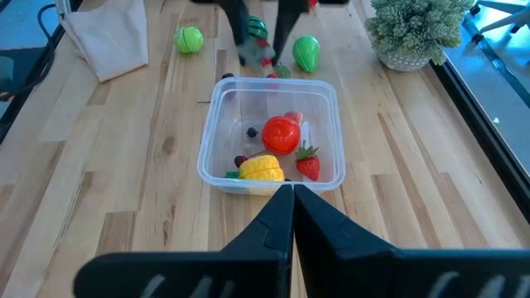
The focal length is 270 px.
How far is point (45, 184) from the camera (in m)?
0.36
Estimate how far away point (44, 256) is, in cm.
31.1
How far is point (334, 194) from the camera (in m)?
0.36
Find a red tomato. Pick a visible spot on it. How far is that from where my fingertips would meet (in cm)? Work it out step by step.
Where the fingertips would meet: at (294, 195), depth ≈ 10.9 cm
Red tomato: at (280, 135), depth ≈ 36.7 cm
Forward = object depth - fingertip depth = 36.7 - 10.9 = 25.8 cm
Right of the fingertips ≈ 0.6 cm
Down from the fingertips ≈ -3.8 cm
Straight-line distance = √(forward² + right² + down²) = √(25.8² + 0.6² + (-3.8)²) = 26.1 cm
